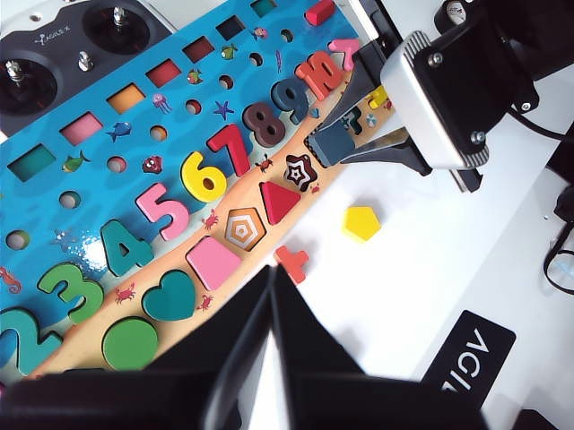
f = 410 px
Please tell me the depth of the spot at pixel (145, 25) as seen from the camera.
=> 34.0 cm.
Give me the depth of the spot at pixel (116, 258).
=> 27.5 cm.
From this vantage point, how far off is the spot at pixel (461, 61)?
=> 21.1 cm.
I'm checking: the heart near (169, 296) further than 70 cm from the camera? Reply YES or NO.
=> NO.
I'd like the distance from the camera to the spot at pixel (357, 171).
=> 39.4 cm.
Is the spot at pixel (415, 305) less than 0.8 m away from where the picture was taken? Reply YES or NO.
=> YES.
